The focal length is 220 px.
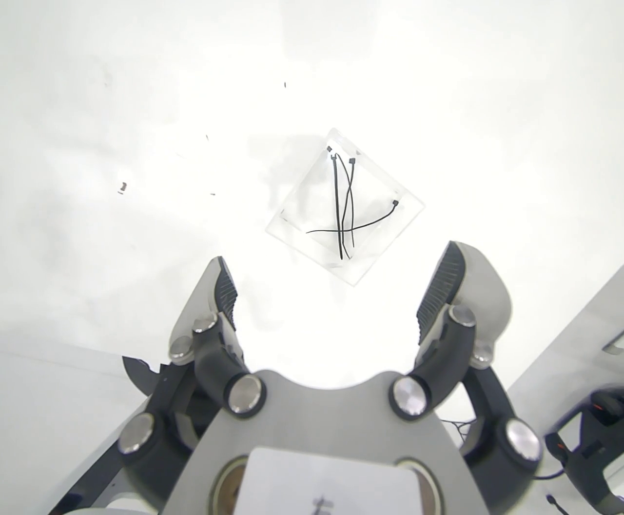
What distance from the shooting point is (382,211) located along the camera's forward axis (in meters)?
0.215

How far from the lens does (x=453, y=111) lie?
0.605 feet

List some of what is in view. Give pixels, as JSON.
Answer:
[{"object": "shallow clear square tray", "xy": [384, 220]}, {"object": "black cable", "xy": [551, 477]}]

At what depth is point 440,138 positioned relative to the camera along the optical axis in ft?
0.629

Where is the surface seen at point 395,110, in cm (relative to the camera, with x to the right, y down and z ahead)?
(5.5, -10.9, 18.2)

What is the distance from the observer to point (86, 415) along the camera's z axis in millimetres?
1228

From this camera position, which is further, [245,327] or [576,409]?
[576,409]

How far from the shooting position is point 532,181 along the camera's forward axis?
20.9 cm

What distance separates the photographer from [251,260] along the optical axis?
229 mm

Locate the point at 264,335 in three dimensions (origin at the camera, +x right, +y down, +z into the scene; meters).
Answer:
(-0.081, 0.117, 0.268)

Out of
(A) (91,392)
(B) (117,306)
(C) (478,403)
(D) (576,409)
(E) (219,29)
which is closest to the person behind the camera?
(C) (478,403)

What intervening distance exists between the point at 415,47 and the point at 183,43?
174 mm

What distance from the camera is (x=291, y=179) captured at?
0.200 metres

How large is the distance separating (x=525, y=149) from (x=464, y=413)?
378 mm

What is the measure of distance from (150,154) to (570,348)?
1.909 m

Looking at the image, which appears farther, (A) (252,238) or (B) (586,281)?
(B) (586,281)

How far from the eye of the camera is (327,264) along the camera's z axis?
0.767 ft

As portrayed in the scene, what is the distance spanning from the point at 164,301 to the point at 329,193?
220 millimetres
